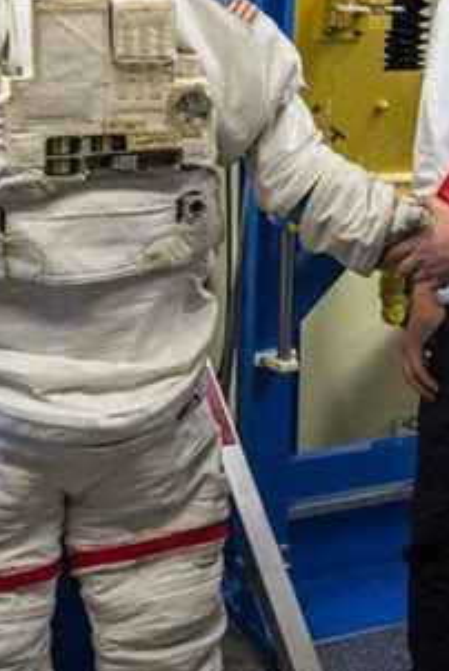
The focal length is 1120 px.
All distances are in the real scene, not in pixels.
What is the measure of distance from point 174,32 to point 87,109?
147 mm

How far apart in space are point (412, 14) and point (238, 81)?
0.79 meters

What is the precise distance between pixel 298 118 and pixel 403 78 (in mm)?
662

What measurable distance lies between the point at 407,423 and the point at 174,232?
5.33 ft

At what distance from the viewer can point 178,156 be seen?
138 cm

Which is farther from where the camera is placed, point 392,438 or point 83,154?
point 392,438

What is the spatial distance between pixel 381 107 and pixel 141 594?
3.63 ft

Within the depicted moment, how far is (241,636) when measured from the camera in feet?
8.15

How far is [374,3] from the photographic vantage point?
2.02m

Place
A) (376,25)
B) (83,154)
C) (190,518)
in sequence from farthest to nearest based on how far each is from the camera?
(376,25) > (190,518) > (83,154)

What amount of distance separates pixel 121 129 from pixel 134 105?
34 mm

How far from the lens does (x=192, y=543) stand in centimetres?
158

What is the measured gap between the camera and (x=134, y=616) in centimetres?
154

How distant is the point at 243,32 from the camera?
1.51 meters

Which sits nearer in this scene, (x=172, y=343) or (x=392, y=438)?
(x=172, y=343)

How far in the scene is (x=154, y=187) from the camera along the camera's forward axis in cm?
139

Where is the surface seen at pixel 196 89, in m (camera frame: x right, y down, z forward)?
(-0.03, -0.30, 1.37)

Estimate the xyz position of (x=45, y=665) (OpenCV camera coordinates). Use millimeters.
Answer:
(-245, 452, 1550)

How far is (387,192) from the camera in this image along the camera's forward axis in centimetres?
158

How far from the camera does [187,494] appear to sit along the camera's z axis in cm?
157

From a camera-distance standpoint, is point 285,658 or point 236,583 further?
point 236,583

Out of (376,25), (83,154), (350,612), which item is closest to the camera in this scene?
(83,154)

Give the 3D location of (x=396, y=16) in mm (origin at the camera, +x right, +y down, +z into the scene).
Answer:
(335, -621, 2155)
